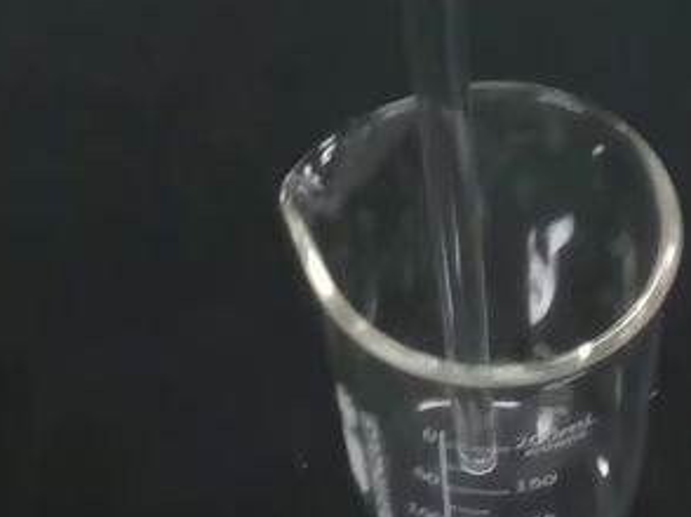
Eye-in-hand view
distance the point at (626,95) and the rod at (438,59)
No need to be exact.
Approx. 5 cm.
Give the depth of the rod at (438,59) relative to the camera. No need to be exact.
Approx. 41 cm.
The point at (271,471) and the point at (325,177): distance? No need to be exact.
Approx. 9 cm.
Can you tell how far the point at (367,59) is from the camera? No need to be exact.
Approx. 42 cm.
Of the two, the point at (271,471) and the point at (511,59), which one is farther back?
The point at (511,59).
